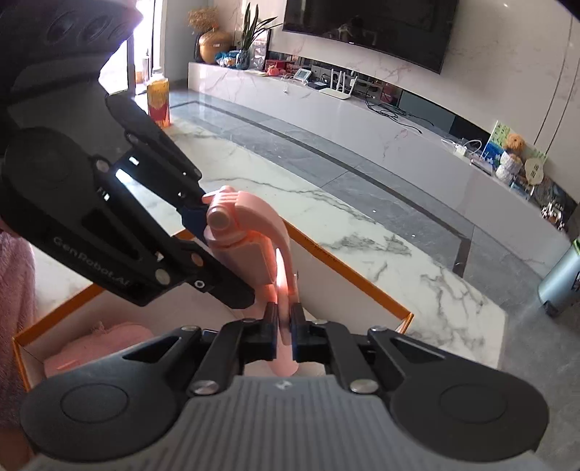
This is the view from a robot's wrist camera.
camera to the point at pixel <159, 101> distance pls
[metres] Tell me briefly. Roughly 0.612 m.
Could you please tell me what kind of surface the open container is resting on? A white marble-look tabletop
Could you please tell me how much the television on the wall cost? I'm sorry, but I can't tell its price from the photo.
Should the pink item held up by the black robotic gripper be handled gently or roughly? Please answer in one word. Gently
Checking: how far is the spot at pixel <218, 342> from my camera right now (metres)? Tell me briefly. It's roughly 0.078 m from the lens.
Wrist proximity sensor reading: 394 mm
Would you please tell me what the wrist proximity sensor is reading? The wrist proximity sensor is reading 394 mm.
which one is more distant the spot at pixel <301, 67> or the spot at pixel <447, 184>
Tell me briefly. It would be the spot at pixel <301, 67>.
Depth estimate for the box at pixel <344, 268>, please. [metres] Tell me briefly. 0.255 m from the camera.
